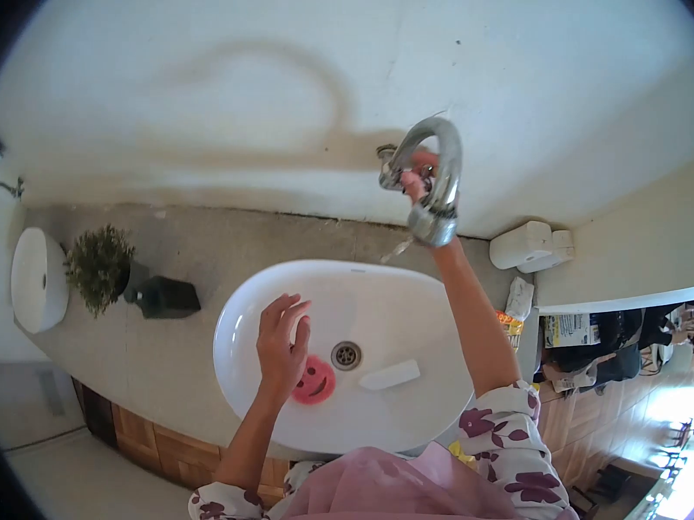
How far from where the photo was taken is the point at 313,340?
0.516 metres

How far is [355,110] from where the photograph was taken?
0.269 metres

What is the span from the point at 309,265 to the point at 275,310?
0.413 feet

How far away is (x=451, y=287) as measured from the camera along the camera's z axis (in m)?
0.346

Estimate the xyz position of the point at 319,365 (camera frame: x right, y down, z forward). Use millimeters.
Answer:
(-54, 200, 481)

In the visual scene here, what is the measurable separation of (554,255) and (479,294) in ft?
1.019

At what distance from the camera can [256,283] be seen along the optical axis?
0.446 m

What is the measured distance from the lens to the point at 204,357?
0.507 meters

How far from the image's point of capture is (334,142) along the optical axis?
33.9 cm

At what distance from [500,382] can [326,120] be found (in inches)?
16.16

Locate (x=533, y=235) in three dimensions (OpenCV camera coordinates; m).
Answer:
(0.384, -0.051, 0.454)

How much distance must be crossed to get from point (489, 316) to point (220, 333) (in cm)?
41.7

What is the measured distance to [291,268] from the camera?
0.463 meters

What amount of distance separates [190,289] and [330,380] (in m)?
0.378

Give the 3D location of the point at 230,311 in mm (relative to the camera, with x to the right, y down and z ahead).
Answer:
(-200, 88, 422)

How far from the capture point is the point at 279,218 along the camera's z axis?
0.608 meters

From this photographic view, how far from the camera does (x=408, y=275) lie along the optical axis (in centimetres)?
47.4

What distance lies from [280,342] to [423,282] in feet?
0.895
